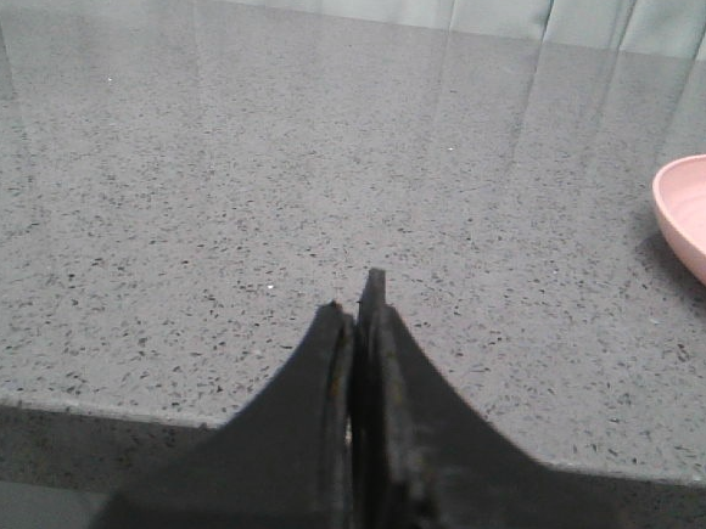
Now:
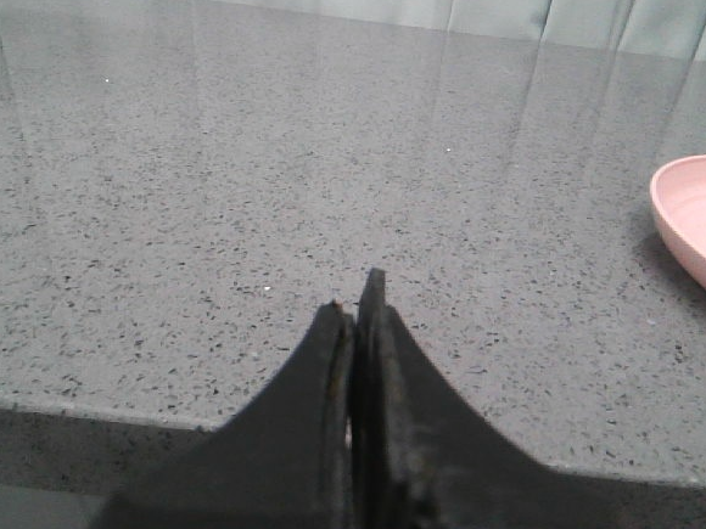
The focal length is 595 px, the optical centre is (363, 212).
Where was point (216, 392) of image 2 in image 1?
[219, 389]
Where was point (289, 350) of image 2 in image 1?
[291, 349]
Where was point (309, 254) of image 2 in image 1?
[312, 253]
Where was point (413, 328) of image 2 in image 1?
[415, 327]
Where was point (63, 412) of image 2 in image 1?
[68, 410]
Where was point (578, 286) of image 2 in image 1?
[581, 285]
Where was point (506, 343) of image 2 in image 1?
[509, 342]
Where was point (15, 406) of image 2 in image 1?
[19, 403]
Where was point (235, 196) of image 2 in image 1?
[238, 195]
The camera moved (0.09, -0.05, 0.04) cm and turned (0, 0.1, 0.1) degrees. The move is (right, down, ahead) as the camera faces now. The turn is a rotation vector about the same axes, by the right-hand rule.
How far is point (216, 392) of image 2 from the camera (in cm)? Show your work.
Same point in image 1: (219, 389)
Lens distortion: small
With the camera's turn undone = (219, 389) rotated by (0, -0.1, -0.1) degrees = (218, 389)
Shift in y = 389 - 392 = -3 px, too small to triangulate
Depth ≈ 18.9 cm
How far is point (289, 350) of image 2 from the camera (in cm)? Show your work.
Same point in image 1: (291, 349)
Lens distortion: small
With the camera's turn undone = (291, 349) rotated by (0, -0.1, -0.1) degrees = (290, 349)
Shift in x = 290 - 289 = 1 px, too small to triangulate
Depth ≈ 20.7 cm
